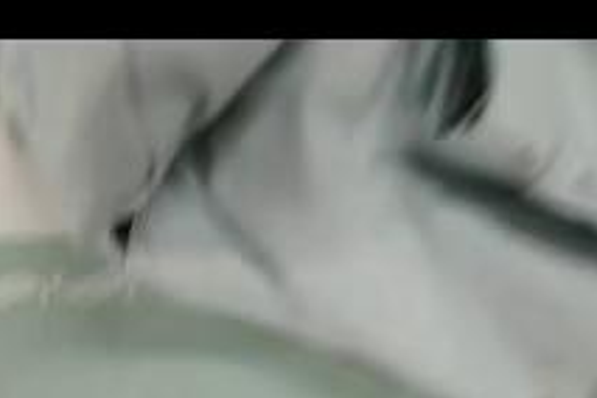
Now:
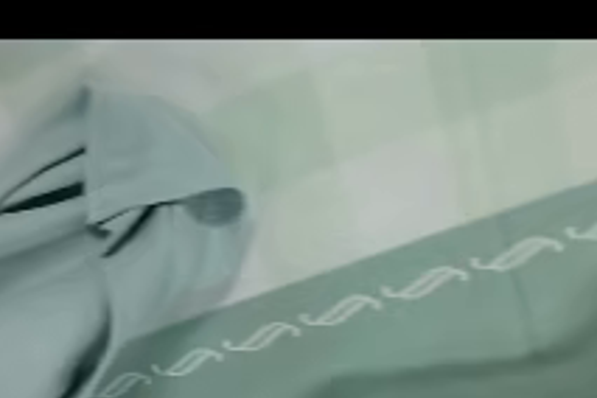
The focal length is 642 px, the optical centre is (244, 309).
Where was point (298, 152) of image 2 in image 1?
out of view
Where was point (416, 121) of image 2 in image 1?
out of view
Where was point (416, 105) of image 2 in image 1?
out of view
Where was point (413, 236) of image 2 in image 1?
out of view
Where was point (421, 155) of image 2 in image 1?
out of view
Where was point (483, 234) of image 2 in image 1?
out of view
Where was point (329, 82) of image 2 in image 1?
out of view
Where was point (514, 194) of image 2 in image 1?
out of view
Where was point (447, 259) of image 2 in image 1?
out of view
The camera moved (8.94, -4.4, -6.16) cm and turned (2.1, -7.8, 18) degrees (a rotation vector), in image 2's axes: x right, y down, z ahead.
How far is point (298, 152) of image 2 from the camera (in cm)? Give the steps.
In image 1: out of view, so can't triangulate
Depth by eye: about 26.3 cm
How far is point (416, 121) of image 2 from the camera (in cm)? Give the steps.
In image 1: out of view, so can't triangulate
Depth by eye: about 25.4 cm
